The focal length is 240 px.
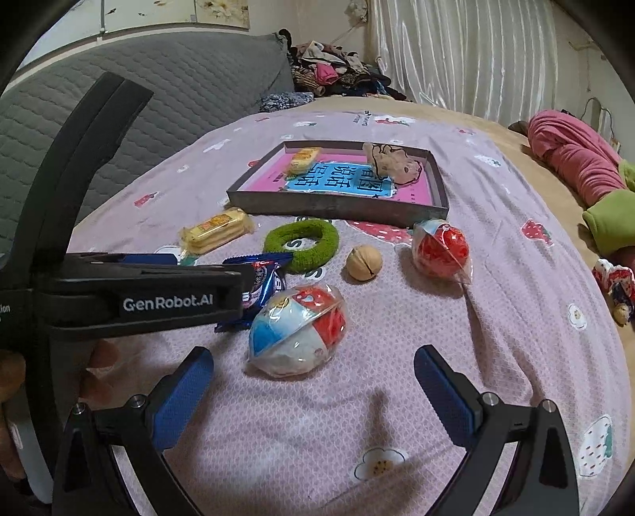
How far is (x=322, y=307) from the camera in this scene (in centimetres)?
13.9

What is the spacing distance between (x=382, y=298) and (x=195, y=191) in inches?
15.09

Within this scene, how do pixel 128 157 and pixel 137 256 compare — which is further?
pixel 128 157

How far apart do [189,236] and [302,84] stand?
5.681 ft

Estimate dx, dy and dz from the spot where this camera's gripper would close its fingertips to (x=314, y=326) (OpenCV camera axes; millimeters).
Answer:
(-2, -9, 4)

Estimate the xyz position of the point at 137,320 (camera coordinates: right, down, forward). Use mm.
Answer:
(-58, 14, 63)

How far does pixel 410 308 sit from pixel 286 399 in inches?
4.65

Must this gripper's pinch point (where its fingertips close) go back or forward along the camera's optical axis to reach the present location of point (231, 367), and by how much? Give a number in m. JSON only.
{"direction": "forward", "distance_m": 0.033}

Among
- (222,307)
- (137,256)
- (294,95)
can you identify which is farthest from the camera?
(294,95)

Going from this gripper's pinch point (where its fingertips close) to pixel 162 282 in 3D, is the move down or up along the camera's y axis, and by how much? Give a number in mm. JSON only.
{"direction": "up", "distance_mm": 35}

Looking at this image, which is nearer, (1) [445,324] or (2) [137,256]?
(2) [137,256]

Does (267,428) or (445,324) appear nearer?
(267,428)

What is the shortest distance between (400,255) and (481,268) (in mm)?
90

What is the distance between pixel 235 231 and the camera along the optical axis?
281mm

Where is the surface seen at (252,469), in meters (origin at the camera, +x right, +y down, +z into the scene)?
(-0.038, 0.116, 0.110)

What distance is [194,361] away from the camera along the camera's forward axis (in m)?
0.091

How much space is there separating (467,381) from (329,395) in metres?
0.091

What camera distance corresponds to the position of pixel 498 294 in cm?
18.4

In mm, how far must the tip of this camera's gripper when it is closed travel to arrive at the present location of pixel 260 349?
32

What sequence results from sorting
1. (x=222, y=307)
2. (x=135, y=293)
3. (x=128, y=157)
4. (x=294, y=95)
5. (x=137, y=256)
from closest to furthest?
1. (x=135, y=293)
2. (x=222, y=307)
3. (x=137, y=256)
4. (x=128, y=157)
5. (x=294, y=95)

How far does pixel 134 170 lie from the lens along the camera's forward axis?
548 mm

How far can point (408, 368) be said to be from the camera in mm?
152

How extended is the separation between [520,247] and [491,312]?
0.453ft

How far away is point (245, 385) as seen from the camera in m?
0.149

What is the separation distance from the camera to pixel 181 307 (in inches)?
3.03

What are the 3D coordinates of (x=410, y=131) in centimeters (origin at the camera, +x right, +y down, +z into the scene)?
(25.9, -39.8, 54.4)

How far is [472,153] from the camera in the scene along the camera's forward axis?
45.4cm
